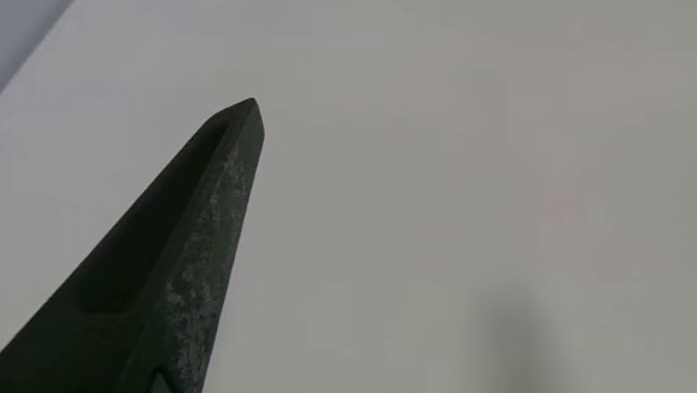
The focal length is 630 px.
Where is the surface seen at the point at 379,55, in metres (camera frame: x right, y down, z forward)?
(0.016, -0.072, 0.316)

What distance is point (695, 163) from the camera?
0.225m

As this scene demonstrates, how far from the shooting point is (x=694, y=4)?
290mm

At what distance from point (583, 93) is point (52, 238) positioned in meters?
0.231

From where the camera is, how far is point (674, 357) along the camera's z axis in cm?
18.0

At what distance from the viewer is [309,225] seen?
249 mm

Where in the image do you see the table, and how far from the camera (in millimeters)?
(447, 81), 291 millimeters

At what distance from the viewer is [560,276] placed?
20.8cm

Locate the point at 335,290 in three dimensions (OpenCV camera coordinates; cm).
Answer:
(-0.3, 3.2, 22.6)

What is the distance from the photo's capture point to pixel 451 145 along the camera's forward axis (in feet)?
0.857

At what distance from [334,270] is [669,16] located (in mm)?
210

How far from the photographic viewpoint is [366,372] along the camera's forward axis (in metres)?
0.203

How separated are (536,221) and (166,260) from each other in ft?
0.546

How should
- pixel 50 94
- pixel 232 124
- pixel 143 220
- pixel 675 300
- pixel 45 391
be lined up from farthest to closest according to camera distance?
1. pixel 50 94
2. pixel 675 300
3. pixel 232 124
4. pixel 143 220
5. pixel 45 391

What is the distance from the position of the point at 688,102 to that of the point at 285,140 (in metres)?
0.177

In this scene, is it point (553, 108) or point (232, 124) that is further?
point (553, 108)

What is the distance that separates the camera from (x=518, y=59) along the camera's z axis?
290 millimetres

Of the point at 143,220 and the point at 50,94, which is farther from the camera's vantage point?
the point at 50,94
